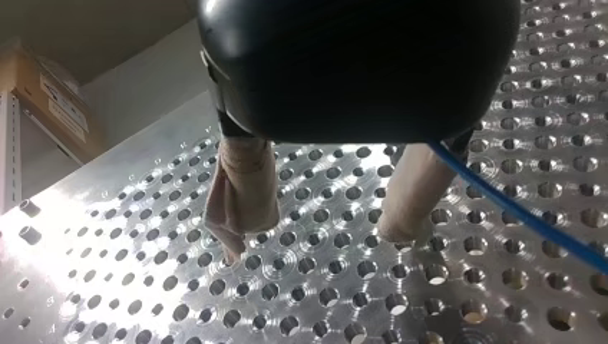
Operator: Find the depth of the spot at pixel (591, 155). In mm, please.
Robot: 186mm
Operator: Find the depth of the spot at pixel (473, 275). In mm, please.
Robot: 168mm
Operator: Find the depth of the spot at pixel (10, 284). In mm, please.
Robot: 257mm
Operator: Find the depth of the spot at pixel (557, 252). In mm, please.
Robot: 163mm
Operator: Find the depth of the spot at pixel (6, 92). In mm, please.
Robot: 1184mm
